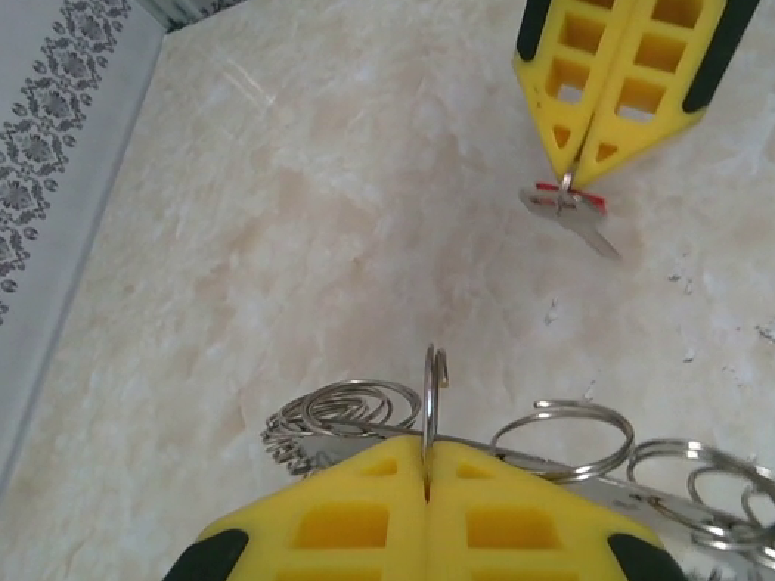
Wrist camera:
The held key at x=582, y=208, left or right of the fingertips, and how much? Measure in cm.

Laterally, the held key at x=582, y=208 lies away from the gripper tips by 4.5 cm to the right.

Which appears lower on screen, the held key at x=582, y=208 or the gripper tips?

The gripper tips are lower in the image.

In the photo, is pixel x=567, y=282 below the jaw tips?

No.

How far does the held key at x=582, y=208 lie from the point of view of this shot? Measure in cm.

From where the picture was taken, the held key at x=582, y=208 is about 17.1 cm away.

